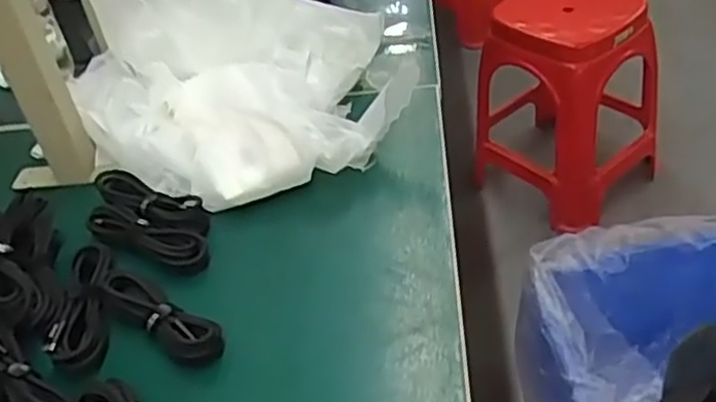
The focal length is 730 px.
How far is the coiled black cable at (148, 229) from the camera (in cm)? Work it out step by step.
Edges: (89, 215), (209, 259)
Actual span ≈ 10.2 cm
Span in the image = √((209 − 89)² + (259 − 215)²) = 128 px
Depth = focal length × actual span ÷ span in the image = 730 × 10.2 ÷ 128 = 58.2 cm
